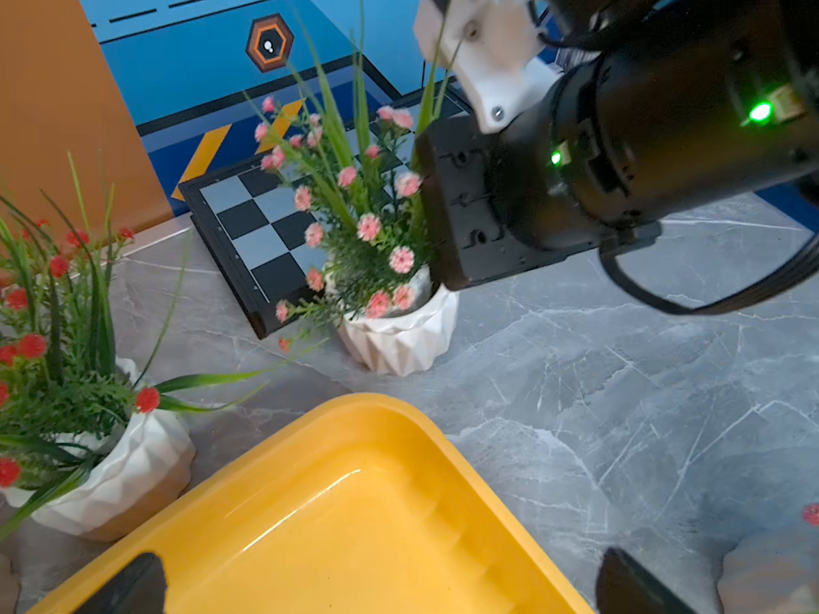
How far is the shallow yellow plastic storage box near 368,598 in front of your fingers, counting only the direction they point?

10.5 cm

